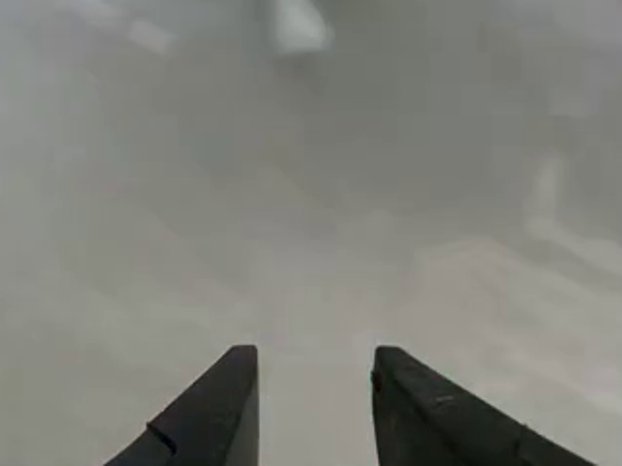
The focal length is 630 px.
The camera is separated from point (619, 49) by 11.3 cm.
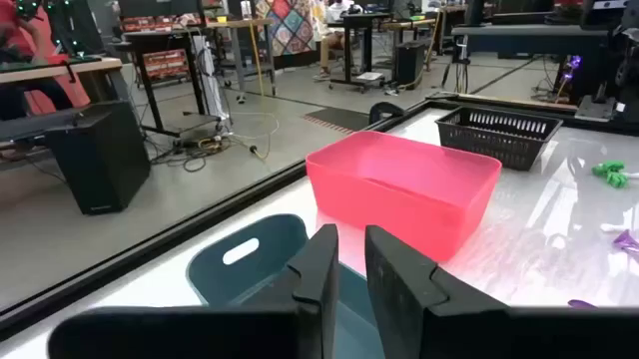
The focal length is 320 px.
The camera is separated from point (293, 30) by 573.7 cm.
